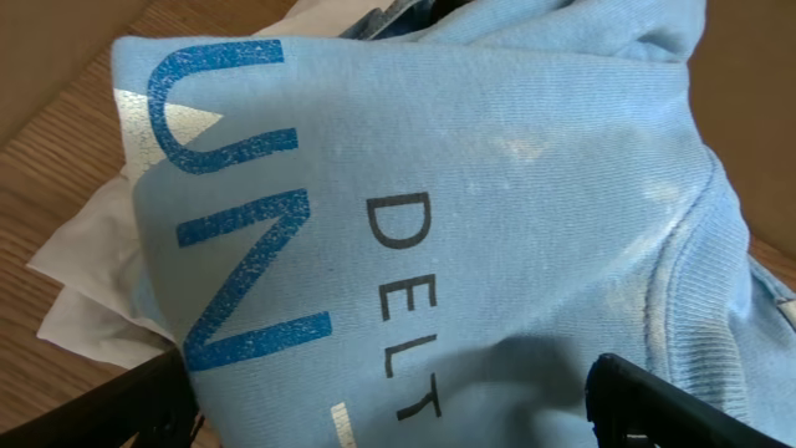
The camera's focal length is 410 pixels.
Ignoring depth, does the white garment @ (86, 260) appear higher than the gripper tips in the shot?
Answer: Yes.
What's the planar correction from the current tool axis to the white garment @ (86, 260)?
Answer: The gripper should go 0.156m to the left and 0.032m down.
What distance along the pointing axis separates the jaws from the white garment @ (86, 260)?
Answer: The white garment @ (86, 260): 0.101m.
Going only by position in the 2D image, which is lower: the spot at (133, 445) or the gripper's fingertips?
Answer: In the 2D image, the spot at (133, 445) appears lower than the gripper's fingertips.
